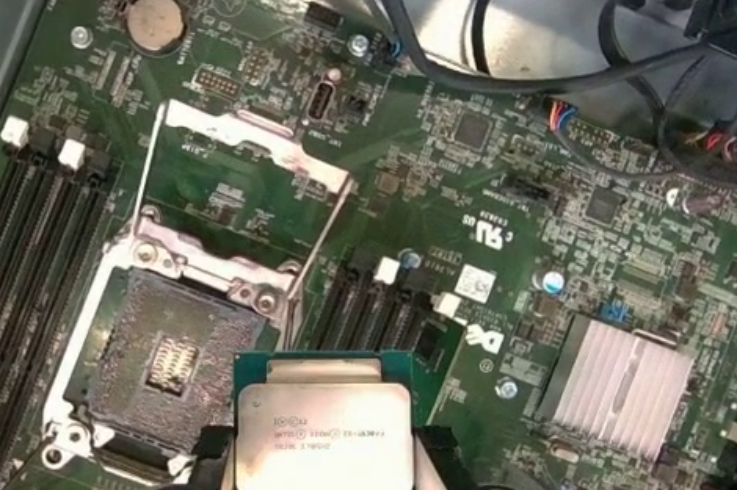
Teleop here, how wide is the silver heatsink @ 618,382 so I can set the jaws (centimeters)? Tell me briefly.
About 4.6 centimetres across.
